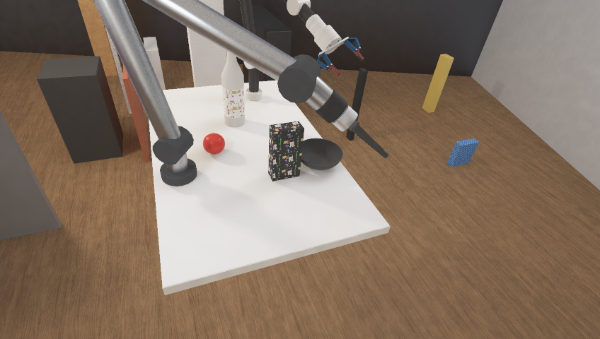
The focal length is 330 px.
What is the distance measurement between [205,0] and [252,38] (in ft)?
5.53

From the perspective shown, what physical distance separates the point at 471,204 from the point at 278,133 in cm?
202.2

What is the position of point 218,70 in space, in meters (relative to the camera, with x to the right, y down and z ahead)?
(-0.582, -0.709, 2.375)

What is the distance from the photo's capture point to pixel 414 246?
6.730 feet

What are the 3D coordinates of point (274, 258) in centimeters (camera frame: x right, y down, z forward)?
(-6.0, 21.4, 78.9)

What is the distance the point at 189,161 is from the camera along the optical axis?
99.0 centimetres

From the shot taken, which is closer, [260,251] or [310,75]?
[310,75]

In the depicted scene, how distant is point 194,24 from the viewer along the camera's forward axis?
66.3 cm

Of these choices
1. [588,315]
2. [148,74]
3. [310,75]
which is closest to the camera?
[310,75]

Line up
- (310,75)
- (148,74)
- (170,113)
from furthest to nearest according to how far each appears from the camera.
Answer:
(170,113)
(148,74)
(310,75)

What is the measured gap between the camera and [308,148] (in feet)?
3.67

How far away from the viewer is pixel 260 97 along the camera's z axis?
1.39 metres

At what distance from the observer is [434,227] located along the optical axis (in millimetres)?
2196

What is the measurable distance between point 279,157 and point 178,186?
300 mm

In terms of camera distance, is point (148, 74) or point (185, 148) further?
point (185, 148)

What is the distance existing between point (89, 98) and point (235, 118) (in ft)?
5.07

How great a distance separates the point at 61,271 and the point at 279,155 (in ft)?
5.06

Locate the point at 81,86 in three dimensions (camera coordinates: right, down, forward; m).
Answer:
(-1.405, -0.533, 2.119)

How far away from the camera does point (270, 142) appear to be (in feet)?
3.08

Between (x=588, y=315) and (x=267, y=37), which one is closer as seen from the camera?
(x=588, y=315)

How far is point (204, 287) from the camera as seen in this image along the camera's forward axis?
1.73 m

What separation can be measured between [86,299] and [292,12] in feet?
5.38

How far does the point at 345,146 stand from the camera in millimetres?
2866
